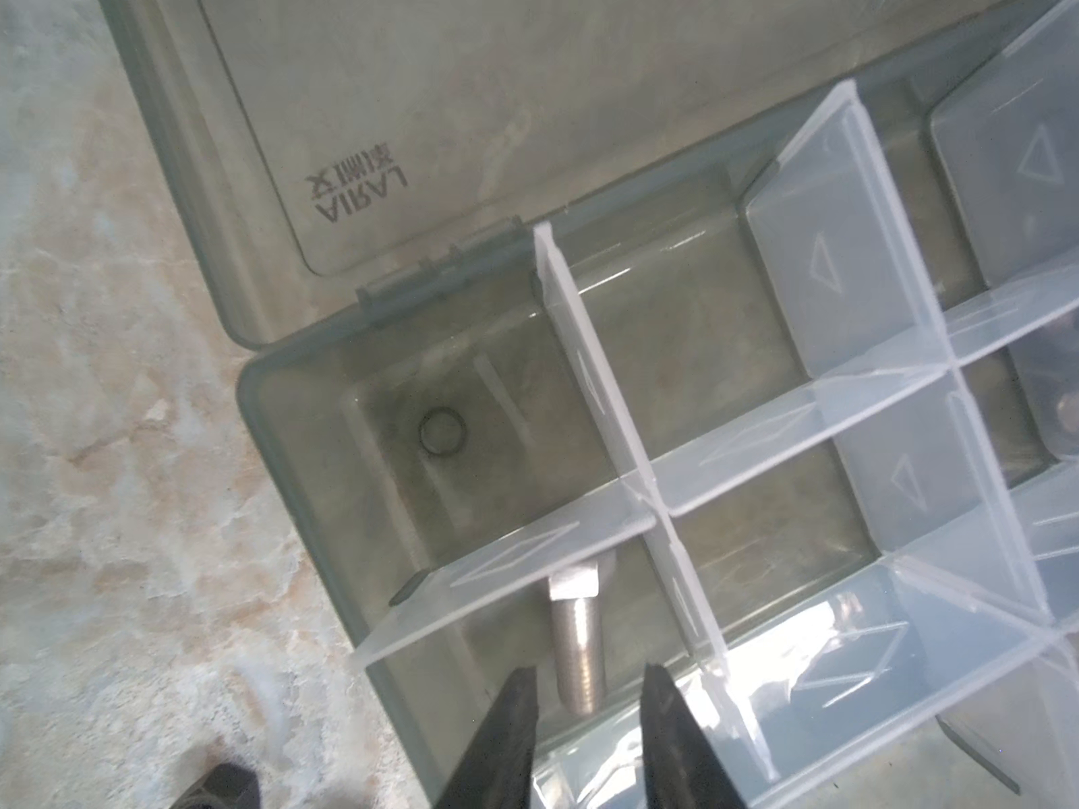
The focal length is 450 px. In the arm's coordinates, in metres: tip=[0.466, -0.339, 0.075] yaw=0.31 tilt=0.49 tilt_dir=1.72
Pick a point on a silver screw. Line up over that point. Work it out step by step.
Silver screw: at (575, 641)
Spot straight below the gripper: (573, 605)
Gap right in the picture ≈ 0.000 m
Gap up in the picture ≈ -0.012 m
Picture right, in the arm's axes = (cos(yaw), sin(yaw)) = (cos(0.31), sin(0.31)) = (0.952, 0.305)
Picture up, in the arm's axes = (-sin(yaw), cos(yaw)) = (-0.305, 0.952)
Move = gap right × picture right + gap up × picture up = 0.000 × (0.952, 0.305) + (-0.012) × (-0.305, 0.952) = (0.004, -0.011) m
New position = tip + move = (0.466, -0.339) + (0.004, -0.011) = (0.470, -0.350) m
Distance to move = √(0.004² + (-0.011)²) = 0.012 m
Already lined up (within 0.02 m)? 0.012 < 0.02, so yes
